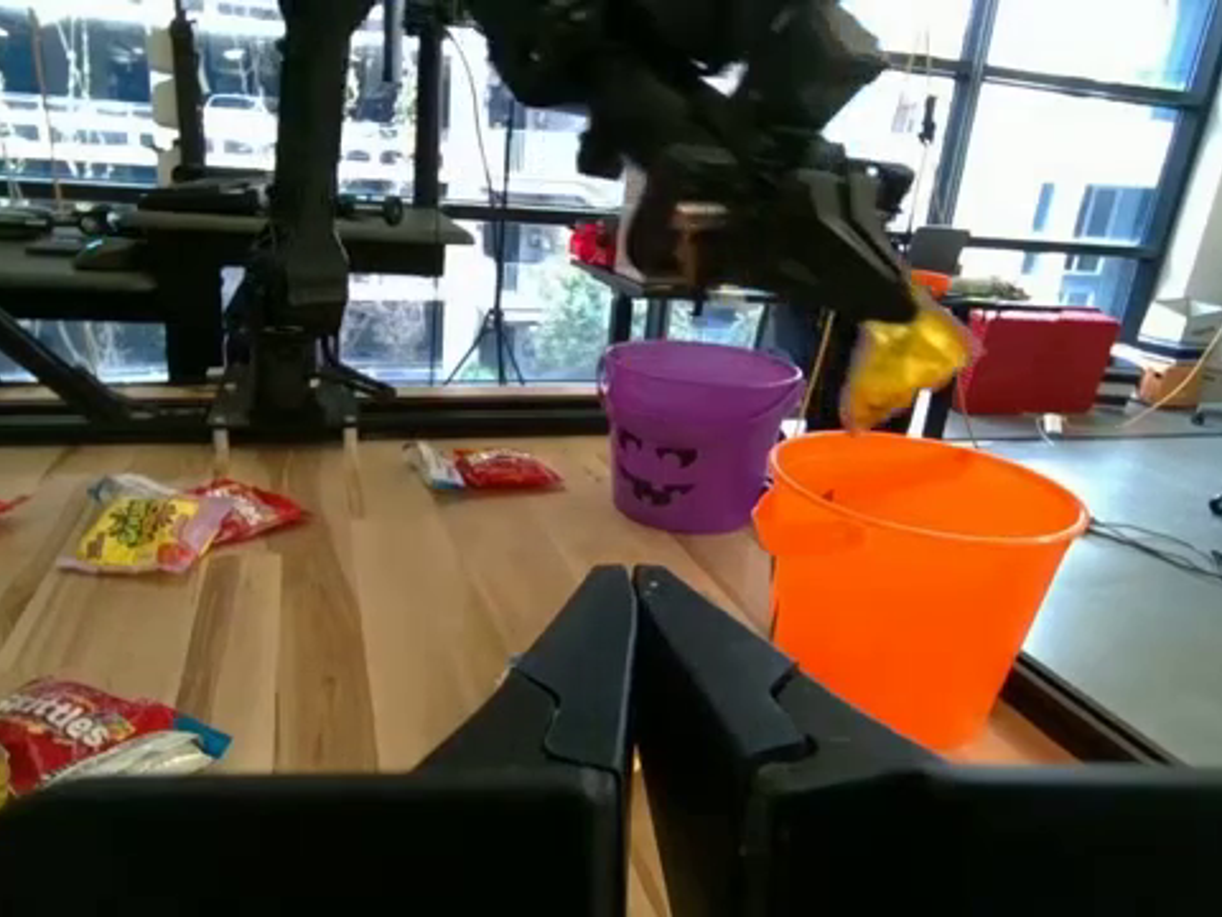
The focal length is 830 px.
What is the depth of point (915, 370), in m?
0.359
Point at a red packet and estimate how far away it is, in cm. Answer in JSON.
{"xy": [266, 510], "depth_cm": 57.0}
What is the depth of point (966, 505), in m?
0.449
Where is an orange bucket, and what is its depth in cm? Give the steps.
Pixel: (905, 548)
Endpoints: (763, 498), (1024, 631)
Span in pixels = sqrt((1024 - 763)^2 + (631 - 498)^2) = 293 px
Physical span: about 12.7 cm
Depth = focal length * physical span / span in pixels = 830 * 12.7 / 293 = 36.0 cm
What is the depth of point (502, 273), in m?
3.664
